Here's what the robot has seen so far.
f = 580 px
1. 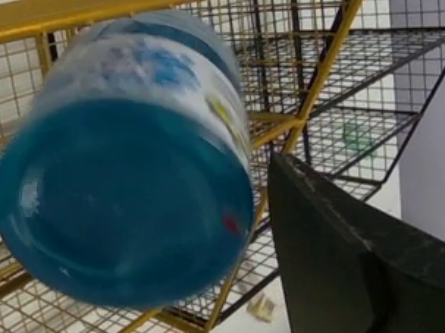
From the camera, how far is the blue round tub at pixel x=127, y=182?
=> 125 mm
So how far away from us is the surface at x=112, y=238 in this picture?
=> 132 mm
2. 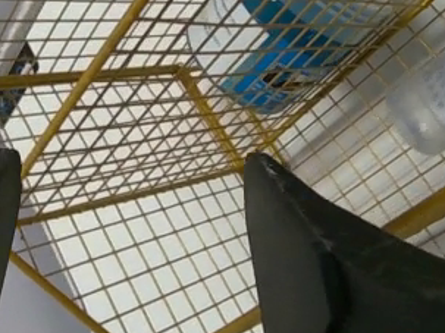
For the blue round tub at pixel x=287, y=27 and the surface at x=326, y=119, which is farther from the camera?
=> the surface at x=326, y=119
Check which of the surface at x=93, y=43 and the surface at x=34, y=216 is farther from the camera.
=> the surface at x=93, y=43
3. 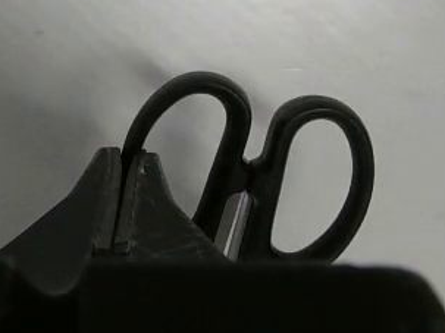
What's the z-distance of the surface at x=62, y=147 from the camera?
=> 189 mm
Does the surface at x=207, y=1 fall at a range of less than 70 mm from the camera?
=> no
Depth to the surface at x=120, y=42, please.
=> 181 mm
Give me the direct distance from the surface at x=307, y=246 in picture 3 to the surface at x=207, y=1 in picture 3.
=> 87 mm
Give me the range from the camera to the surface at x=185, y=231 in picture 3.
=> 93 mm
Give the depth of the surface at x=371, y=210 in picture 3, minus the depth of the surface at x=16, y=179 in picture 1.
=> 92 mm
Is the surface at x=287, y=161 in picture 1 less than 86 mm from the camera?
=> no
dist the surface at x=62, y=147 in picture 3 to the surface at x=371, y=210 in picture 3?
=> 112 mm
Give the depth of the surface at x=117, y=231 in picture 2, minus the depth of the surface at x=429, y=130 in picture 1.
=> -409 mm
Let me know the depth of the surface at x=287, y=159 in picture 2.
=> 365 mm
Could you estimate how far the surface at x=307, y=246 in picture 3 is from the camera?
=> 199 mm
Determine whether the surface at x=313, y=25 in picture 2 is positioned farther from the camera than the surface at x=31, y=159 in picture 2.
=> yes
